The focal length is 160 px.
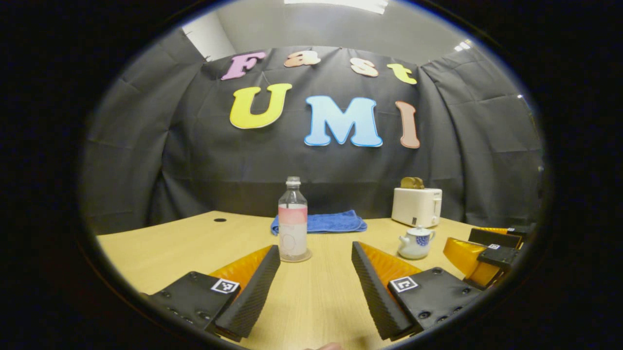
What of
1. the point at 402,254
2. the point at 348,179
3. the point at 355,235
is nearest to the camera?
the point at 402,254

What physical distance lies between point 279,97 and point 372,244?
2.899 feet

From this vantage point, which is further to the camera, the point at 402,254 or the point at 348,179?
the point at 348,179

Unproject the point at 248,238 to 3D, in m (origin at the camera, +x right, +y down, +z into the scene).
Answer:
(-0.209, 0.227, 0.442)

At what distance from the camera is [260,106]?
74.3cm

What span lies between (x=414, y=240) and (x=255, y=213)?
684 millimetres

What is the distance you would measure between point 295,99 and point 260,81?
31.6 centimetres

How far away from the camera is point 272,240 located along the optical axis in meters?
0.444

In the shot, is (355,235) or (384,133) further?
(384,133)

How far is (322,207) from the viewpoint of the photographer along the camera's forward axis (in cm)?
70.1

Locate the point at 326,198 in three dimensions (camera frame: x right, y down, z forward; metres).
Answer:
(0.066, 0.111, 0.699)

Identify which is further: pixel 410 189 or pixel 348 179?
pixel 348 179

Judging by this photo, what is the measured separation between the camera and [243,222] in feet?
1.983

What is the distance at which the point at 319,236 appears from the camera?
0.496 m

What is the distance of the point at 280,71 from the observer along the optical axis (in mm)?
774

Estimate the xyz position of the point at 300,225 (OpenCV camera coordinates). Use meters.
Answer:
(-0.026, 0.120, 0.322)

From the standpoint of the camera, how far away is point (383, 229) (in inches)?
21.01

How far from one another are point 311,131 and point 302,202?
1.606 ft

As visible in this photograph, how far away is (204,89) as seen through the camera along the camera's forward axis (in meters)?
0.763

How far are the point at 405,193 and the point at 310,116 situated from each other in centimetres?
61.1

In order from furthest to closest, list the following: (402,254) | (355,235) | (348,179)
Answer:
(348,179), (355,235), (402,254)

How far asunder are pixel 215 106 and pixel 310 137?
2.200 feet

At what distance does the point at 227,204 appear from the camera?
72.2 centimetres
